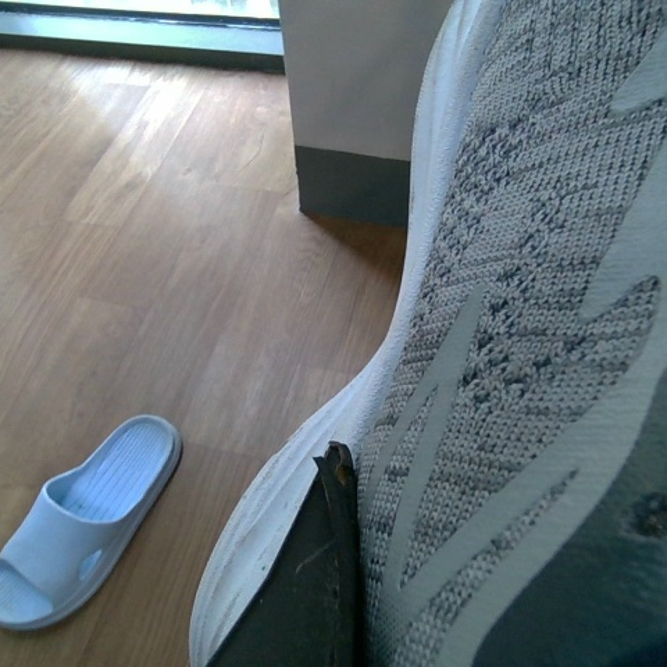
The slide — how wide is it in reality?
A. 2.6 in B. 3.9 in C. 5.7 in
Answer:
B
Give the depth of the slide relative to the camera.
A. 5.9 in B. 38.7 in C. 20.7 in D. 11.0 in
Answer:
C
